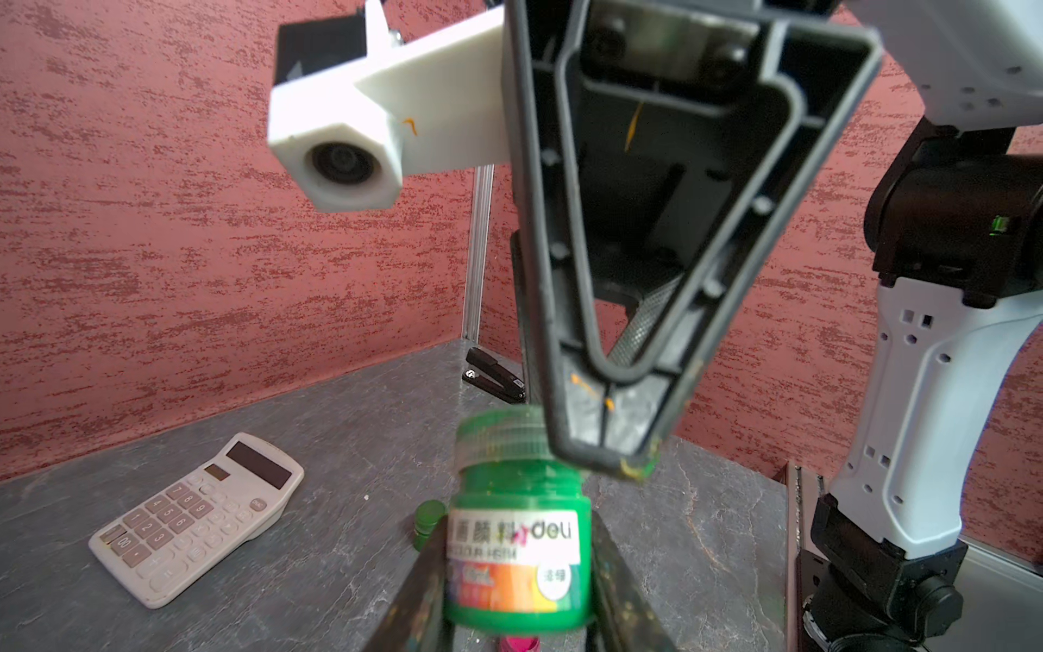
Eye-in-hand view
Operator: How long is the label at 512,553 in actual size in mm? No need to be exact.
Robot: 26 millimetres.
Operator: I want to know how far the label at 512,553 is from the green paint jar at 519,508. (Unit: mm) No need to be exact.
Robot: 7 millimetres.
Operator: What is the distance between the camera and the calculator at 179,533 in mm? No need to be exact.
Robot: 348 millimetres.
